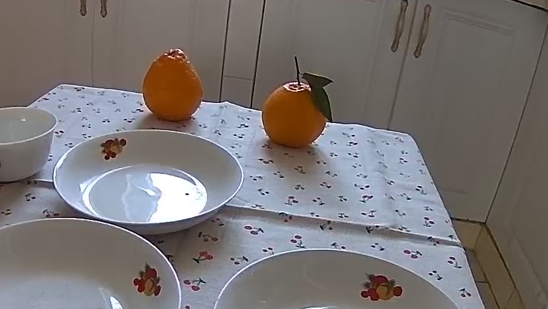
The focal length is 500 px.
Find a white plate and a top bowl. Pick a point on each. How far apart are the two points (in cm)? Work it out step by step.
White plate: at (146, 181), depth ≈ 49.8 cm
Top bowl: at (16, 123), depth ≈ 49.8 cm
Difference in the image plane ≈ 17.3 cm
Depth difference = 49.8 - 49.8 = 0.0 cm
Distance = √(difference in the image plane² + depth difference²) = √(17.3² + 0.0²) = 17.3 cm
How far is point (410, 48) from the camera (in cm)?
121.7
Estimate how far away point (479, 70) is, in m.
1.227
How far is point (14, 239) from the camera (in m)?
0.349
